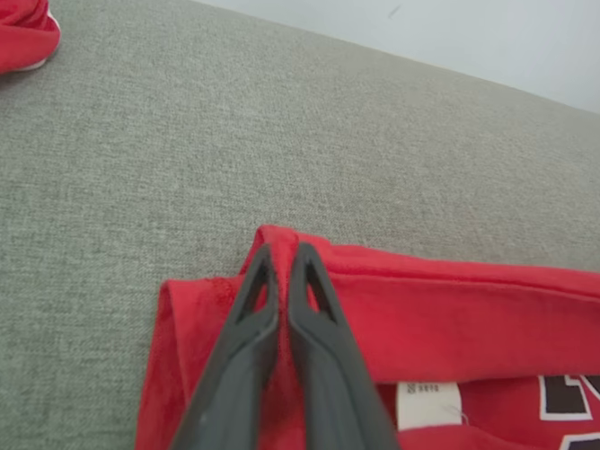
The scene depth at the label @ (x=429, y=404) is 0.128m.
Of the point at (x=92, y=84) and the point at (x=260, y=116), the camera is closer to the point at (x=92, y=84).
The photo places the point at (x=508, y=4) at a depth of 0.555m.
Seen from the camera, the point at (x=454, y=37) lies further off than the point at (x=130, y=105) by about 0.384m.
Weighing the point at (x=320, y=365) against the point at (x=180, y=92) for camera distance, the nearer is the point at (x=320, y=365).
A straight line from the label @ (x=429, y=404) to the point at (x=508, y=4) would be 0.586m long.
distance from the point at (x=92, y=84) to the point at (x=130, y=105) is roughly 0.021m
